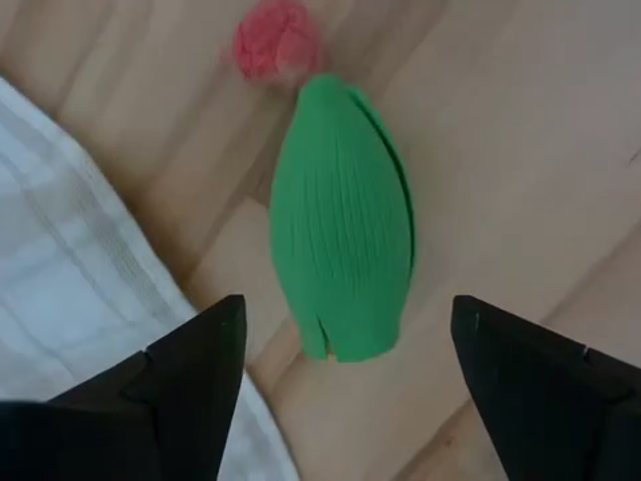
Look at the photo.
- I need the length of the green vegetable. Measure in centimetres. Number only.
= 8.8
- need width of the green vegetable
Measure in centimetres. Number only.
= 4.6
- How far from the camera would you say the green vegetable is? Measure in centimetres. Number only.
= 13.0
